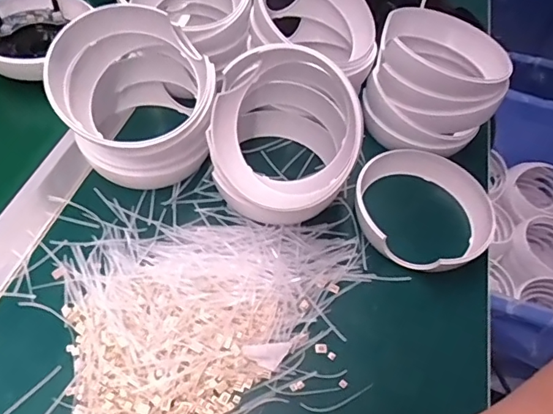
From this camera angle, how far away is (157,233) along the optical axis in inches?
15.14

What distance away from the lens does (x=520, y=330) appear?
592 mm

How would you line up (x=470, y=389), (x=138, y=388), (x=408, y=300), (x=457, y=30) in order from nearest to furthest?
(x=138, y=388) → (x=470, y=389) → (x=408, y=300) → (x=457, y=30)

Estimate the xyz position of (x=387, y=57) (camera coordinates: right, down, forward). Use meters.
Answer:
(0.098, -0.132, 0.424)

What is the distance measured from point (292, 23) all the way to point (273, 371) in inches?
13.44

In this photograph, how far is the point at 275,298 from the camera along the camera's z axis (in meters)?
0.360

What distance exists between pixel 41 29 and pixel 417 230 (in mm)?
430

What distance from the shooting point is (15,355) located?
0.321 meters

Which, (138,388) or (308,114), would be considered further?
(308,114)

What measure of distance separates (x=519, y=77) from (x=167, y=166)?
0.822 m

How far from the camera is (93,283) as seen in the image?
350 mm

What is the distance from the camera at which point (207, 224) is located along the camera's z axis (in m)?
0.395

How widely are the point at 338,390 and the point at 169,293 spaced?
0.444ft

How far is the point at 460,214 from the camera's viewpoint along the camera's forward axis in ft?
1.487

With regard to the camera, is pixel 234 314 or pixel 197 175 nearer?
pixel 234 314

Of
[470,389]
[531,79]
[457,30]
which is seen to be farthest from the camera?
[531,79]

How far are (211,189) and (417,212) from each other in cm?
19.3

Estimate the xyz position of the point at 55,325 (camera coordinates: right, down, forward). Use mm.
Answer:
(-152, 81, 334)

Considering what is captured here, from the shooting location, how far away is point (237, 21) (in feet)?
1.435

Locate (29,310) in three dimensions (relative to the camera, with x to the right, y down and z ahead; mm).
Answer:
(-171, 72, 337)

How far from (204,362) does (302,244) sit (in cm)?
12.1

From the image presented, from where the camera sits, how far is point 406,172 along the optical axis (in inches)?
18.00
